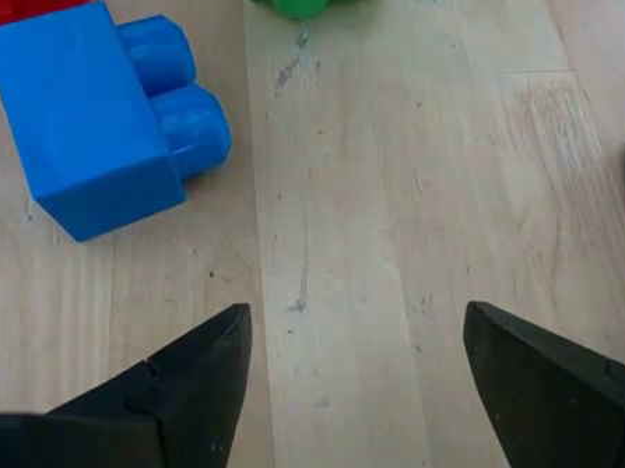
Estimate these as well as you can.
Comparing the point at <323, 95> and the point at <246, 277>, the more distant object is the point at <323, 95>.
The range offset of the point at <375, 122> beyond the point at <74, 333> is 0.04 m.
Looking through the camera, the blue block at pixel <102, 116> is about 0.13 m away.
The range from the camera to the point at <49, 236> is 0.15 m.
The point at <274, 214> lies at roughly 0.16 m from the camera.
